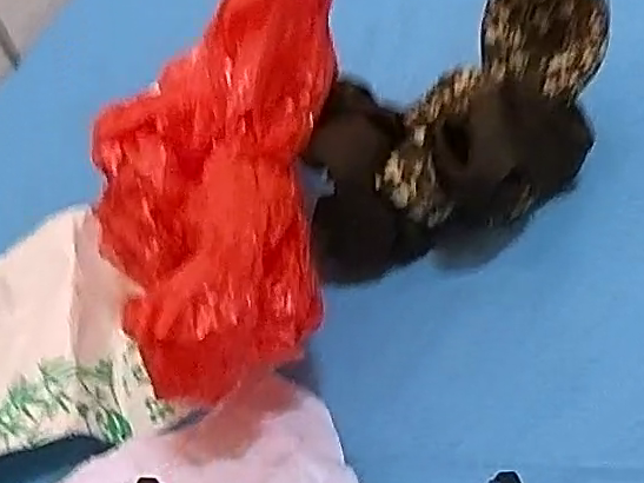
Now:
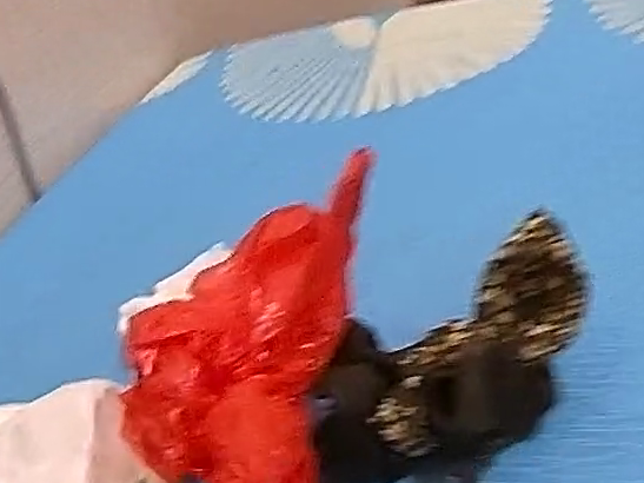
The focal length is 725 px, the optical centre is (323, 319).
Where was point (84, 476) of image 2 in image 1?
[69, 310]
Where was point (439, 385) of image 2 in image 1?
[449, 135]
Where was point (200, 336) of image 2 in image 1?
[167, 117]
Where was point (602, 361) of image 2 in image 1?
[636, 102]
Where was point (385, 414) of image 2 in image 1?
[391, 176]
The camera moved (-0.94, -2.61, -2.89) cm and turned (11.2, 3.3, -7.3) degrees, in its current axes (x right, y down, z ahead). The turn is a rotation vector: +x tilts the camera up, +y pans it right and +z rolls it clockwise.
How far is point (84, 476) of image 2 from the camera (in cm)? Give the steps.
In image 1: (69, 310)
Lens distortion: too large to triangulate
Depth ≈ 23.0 cm
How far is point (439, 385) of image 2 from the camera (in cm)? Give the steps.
In image 1: (449, 135)
Lens distortion: too large to triangulate
Depth ≈ 20.3 cm
